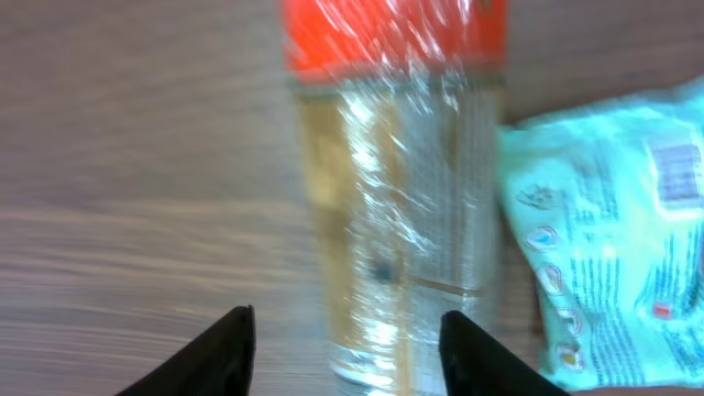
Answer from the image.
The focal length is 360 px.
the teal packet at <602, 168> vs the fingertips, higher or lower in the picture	Higher.
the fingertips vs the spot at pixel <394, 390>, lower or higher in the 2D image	Higher.
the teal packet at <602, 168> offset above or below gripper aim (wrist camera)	2.5 cm up.
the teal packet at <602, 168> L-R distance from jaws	9.5 cm right.
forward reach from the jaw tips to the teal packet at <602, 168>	5.5 cm.
